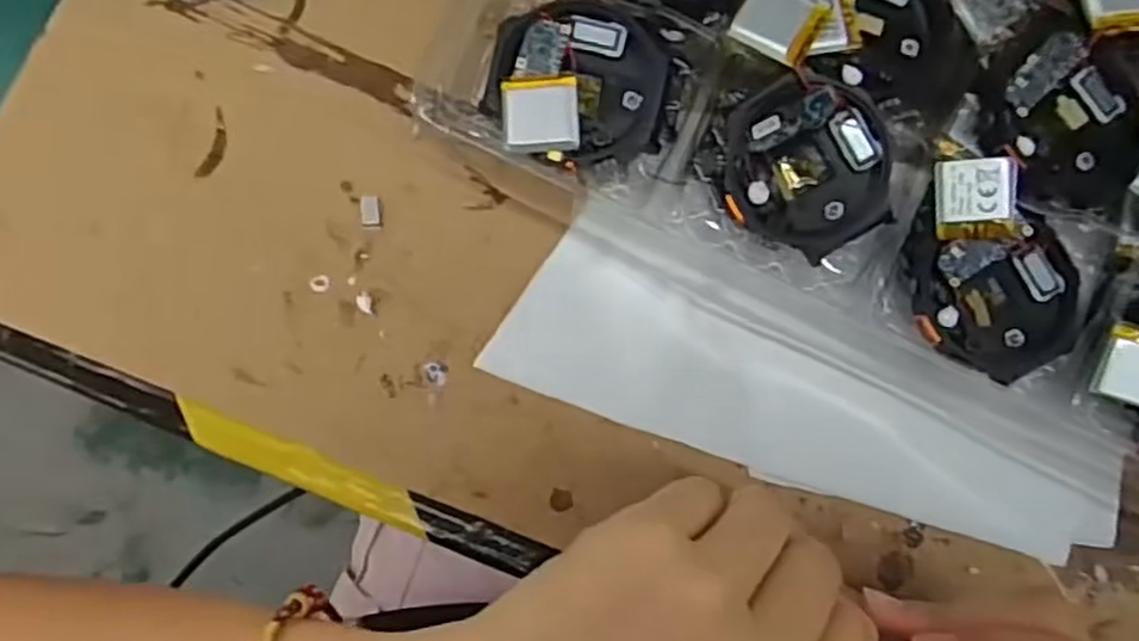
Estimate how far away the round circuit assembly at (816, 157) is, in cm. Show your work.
Opposite edges: (813, 76), (813, 265)
Real size ≈ 5.6 cm
Size in the image = 265 − 76 = 189 px
Focal length ≈ 830 px
Depth = focal length × real size / size in the image = 830 × 5.6 / 189 = 24.6 cm
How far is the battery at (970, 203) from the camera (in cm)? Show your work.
Opposite edges: (933, 199), (1016, 199)
Real size ≈ 2.4 cm
Size in the image = 1016 − 933 = 83 px
Depth = focal length × real size / size in the image = 830 × 2.4 / 83 = 24.0 cm
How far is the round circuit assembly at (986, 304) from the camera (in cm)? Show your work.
Opposite edges: (912, 300), (1079, 300)
Real size ≈ 5.1 cm
Size in the image = 1079 − 912 = 167 px
Depth = focal length × real size / size in the image = 830 × 5.1 / 167 = 25.3 cm
